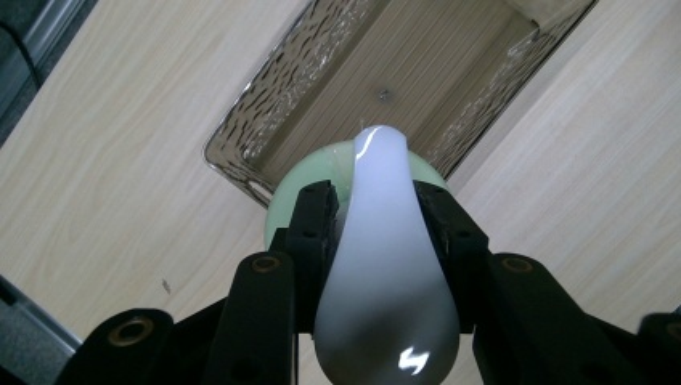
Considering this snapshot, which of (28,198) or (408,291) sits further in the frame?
(28,198)

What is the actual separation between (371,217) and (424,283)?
0.071ft

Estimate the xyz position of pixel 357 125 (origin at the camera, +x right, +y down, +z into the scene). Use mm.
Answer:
(15, -62, 324)

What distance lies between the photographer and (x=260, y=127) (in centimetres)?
32.7

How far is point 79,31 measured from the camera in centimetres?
33.7

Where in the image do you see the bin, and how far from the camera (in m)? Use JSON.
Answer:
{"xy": [265, 121], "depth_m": 0.327}

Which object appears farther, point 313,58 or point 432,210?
point 313,58

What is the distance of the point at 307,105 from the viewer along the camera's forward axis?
0.325 metres

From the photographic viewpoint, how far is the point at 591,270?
32.0 centimetres

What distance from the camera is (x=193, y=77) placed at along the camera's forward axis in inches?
13.13

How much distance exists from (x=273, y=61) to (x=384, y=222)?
0.207 m

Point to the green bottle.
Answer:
[285, 210]

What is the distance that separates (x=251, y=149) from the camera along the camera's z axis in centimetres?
33.3

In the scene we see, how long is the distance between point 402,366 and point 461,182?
10.65 inches

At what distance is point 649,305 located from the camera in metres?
0.320

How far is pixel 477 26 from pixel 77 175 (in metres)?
0.412

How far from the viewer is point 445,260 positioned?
8.3cm

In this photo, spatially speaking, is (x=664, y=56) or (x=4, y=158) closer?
(x=664, y=56)

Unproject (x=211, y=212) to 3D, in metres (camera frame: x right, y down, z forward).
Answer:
(-0.128, 0.019, 0.344)
